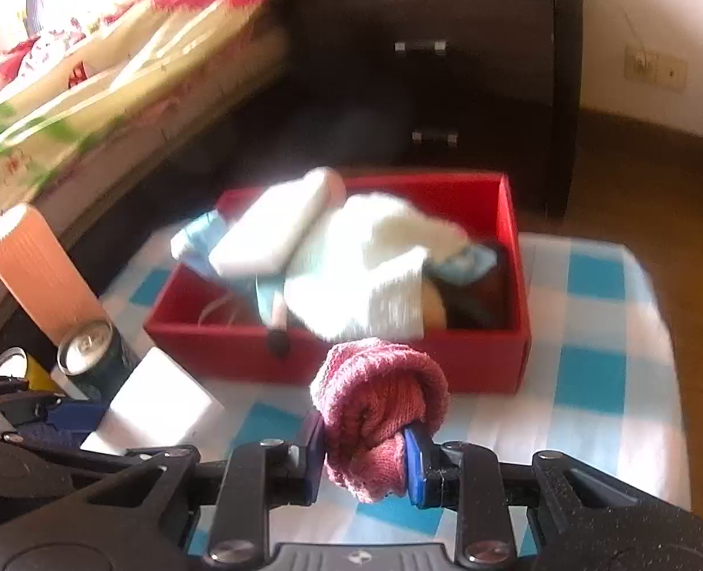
distance camera the red box at column 507, row 361 It's 26 centimetres away.
Could you figure out which of the dark dresser at column 443, row 65 and the rolled pink knitted cloth at column 377, row 408 is farther away? That would be the dark dresser.
Is the surface at column 516, row 427 nearer the camera than the surface at column 247, row 56, or is it the reverse? The surface at column 516, row 427 is nearer the lens.
closer to camera: the surface at column 410, row 366 or the bed at column 37, row 94? It looks like the surface at column 410, row 366 is nearer.
What's the camera depth reading for the surface at column 212, row 228? I'd estimate 33 centimetres.
Which one's further back, the surface at column 408, row 139 or the surface at column 572, row 516? The surface at column 408, row 139 is further away.
